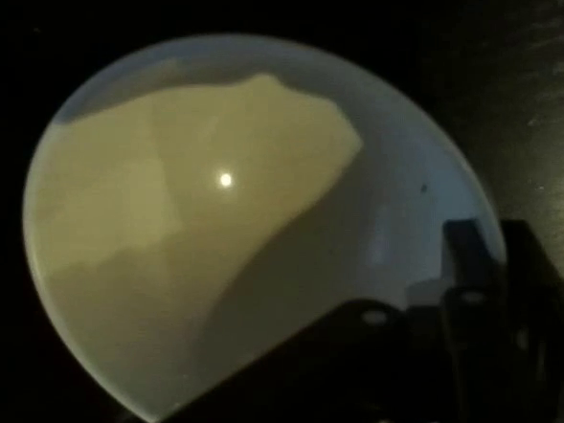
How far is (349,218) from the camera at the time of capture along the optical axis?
190mm

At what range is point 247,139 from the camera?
0.184 meters

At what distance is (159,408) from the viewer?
0.198m

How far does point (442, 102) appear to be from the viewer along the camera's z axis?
0.704 ft

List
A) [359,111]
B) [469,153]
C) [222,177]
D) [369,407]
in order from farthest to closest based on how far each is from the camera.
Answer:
[469,153] → [222,177] → [359,111] → [369,407]

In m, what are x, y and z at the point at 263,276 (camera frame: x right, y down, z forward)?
(-0.005, 0.018, 0.202)

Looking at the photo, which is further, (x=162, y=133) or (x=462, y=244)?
(x=162, y=133)

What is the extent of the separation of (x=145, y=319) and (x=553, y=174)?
0.134 meters

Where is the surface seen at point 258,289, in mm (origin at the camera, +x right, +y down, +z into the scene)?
(-7, 22, 202)

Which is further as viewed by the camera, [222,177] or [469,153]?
[469,153]

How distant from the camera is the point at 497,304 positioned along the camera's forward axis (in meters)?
0.123

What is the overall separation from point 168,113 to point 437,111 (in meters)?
0.085

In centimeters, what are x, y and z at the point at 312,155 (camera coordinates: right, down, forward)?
(0.8, -1.5, 18.4)

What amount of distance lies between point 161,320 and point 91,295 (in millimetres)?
20

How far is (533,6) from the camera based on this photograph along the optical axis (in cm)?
19.7

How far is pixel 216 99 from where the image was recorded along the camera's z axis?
0.581 ft

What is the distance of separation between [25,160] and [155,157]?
76 mm

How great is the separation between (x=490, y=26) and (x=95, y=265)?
0.430ft

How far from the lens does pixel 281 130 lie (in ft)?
0.594

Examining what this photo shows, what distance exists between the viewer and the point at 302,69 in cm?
16.2

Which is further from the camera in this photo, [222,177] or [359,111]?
[222,177]

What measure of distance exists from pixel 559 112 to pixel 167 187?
0.121m

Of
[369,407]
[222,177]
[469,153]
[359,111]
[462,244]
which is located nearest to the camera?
[369,407]
